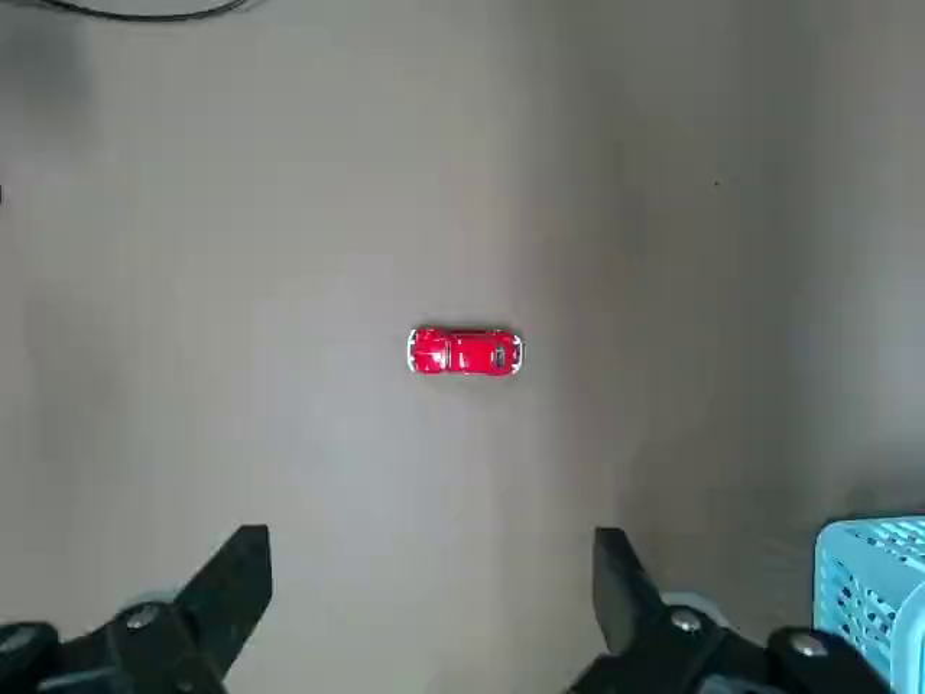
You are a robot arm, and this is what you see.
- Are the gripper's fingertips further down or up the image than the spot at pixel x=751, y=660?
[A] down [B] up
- [B]
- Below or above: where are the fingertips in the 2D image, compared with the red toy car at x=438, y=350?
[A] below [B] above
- [A]
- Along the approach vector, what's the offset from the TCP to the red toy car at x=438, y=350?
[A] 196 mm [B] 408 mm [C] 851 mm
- [B]
